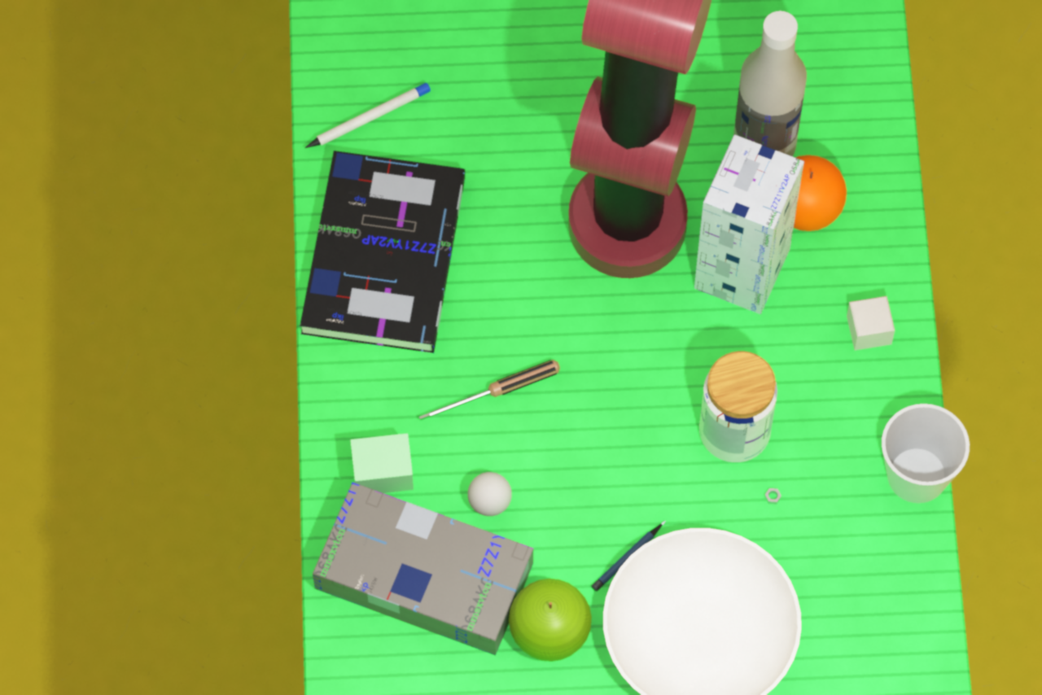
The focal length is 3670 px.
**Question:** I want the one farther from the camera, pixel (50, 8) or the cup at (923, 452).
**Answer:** I'd go with pixel (50, 8).

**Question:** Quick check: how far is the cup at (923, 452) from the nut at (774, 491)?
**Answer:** I'd say 14 centimetres.

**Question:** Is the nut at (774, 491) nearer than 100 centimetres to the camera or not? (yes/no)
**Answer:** no

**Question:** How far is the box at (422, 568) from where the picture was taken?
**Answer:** 325 centimetres.

